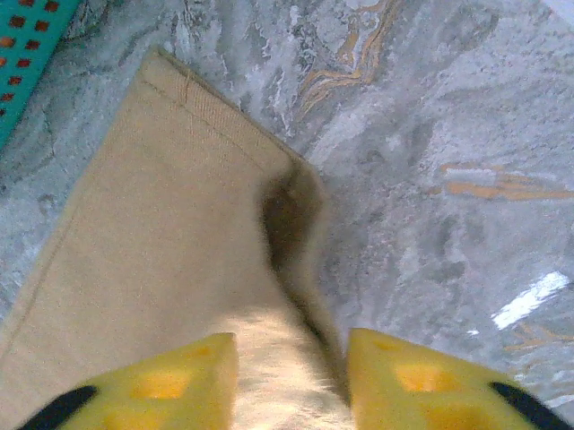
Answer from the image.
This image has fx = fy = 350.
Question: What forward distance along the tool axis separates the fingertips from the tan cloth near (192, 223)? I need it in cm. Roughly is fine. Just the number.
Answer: 9

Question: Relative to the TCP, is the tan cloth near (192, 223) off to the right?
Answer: Nope

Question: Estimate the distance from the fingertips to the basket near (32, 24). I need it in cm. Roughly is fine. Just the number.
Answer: 18

